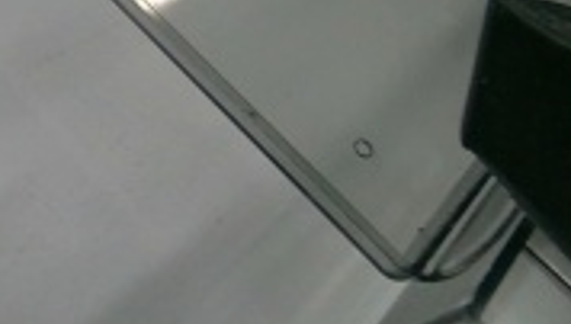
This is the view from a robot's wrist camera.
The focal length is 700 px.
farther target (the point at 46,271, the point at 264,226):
The point at 264,226
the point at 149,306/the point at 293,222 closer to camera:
The point at 149,306
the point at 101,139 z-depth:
5.3 inches
